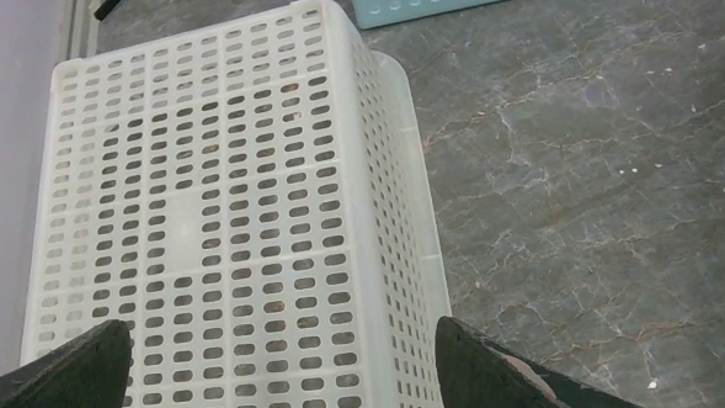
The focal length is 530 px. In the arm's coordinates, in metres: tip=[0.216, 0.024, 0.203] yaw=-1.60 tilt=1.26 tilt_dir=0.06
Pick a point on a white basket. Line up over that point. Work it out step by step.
White basket: pixel (236, 233)
Spot straight below the gripper: (340, 379)
Error right in the image ≈ -0.049 m
Error up in the image ≈ 0.076 m
Image right, in the arm's axes = (cos(yaw), sin(yaw)) = (cos(-1.60), sin(-1.60)) = (-0.029, -1.000)
Image up, in the arm's axes = (-sin(yaw), cos(yaw)) = (1.000, -0.029)
Move = error right * image right + error up * image up = -0.049 * (-0.029, -1.000) + 0.076 * (1.000, -0.029) = (0.077, 0.047) m
Goal = tip + move = (0.216, 0.024) + (0.077, 0.047) = (0.293, 0.071) m
Distance to move = sqrt(0.077^2 + 0.047^2) = 0.090 m
Lined up already (within 0.02 m)? 0.090 >= 0.02, so no
